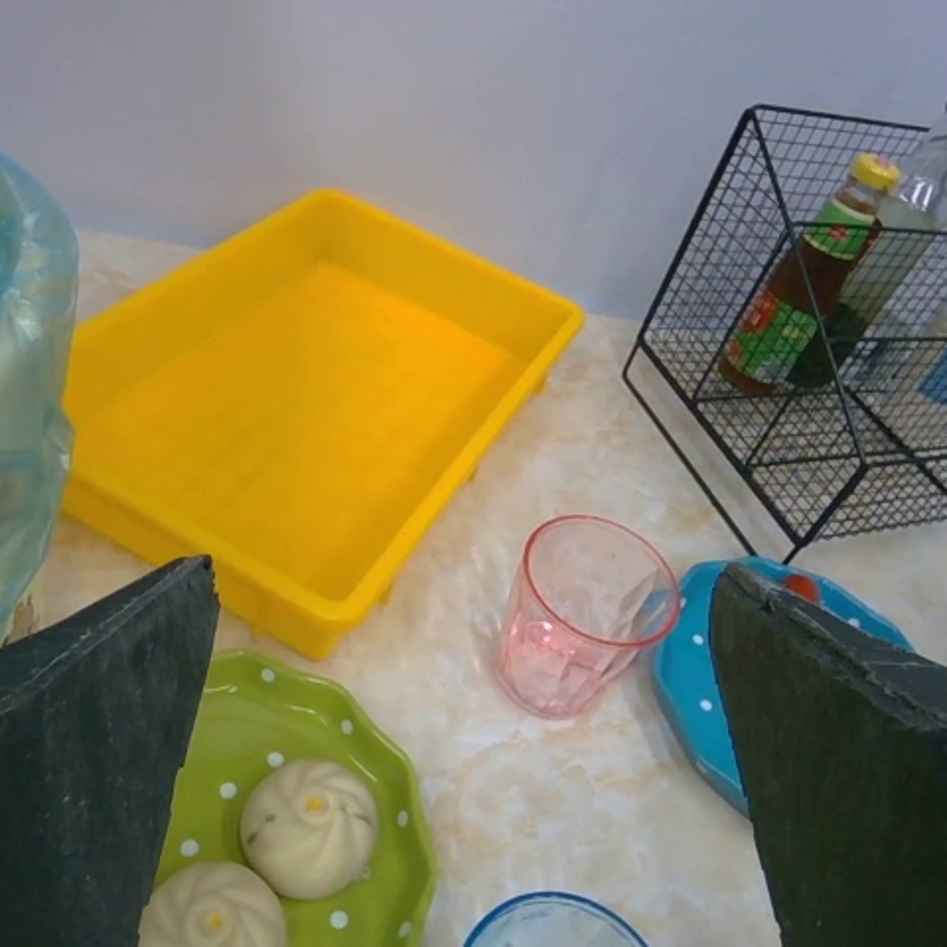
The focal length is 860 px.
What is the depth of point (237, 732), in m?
0.410
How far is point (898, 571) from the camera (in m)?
0.638
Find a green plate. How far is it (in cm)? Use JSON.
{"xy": [281, 715], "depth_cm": 42.1}
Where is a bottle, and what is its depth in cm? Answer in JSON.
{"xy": [798, 296], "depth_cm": 62.9}
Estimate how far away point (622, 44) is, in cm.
65.7
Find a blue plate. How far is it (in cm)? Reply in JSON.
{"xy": [687, 689], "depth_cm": 49.5}
